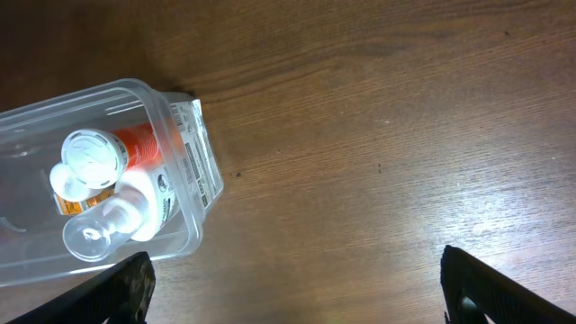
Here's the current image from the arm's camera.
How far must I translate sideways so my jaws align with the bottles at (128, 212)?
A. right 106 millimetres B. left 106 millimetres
B

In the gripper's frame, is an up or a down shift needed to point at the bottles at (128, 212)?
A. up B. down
B

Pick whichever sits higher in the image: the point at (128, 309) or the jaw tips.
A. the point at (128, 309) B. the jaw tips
B

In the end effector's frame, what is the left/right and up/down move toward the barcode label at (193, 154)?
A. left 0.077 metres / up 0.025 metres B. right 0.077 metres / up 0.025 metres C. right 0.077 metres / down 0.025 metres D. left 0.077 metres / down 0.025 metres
D

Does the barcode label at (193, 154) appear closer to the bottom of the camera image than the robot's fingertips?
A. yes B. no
B

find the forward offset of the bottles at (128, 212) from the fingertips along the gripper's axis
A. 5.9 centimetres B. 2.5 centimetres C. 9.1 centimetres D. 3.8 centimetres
C

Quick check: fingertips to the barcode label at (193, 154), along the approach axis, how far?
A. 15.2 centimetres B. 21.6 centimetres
A

